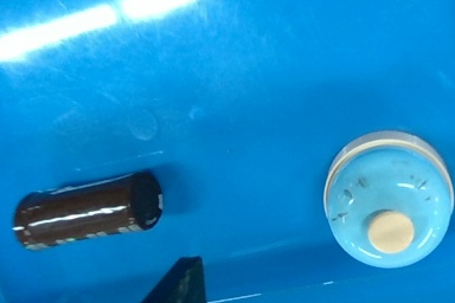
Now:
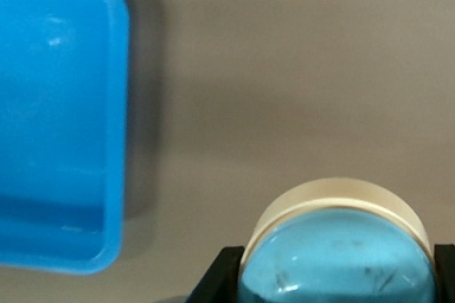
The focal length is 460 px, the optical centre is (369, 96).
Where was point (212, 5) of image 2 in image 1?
out of view
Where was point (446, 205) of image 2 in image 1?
out of view
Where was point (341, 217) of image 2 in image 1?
moved
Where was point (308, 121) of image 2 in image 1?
out of view
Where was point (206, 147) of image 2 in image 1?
out of view
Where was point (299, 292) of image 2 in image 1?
moved
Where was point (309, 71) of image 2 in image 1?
out of view
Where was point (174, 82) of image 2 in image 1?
out of view
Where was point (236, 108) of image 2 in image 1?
out of view
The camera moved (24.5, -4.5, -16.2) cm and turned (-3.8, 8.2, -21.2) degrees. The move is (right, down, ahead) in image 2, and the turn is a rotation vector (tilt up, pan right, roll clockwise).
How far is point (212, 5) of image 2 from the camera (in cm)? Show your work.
Same point in image 1: out of view, so can't triangulate
Depth ≈ 36.3 cm
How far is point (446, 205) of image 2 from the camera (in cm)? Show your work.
Same point in image 1: out of view, so can't triangulate
Depth ≈ 41.5 cm
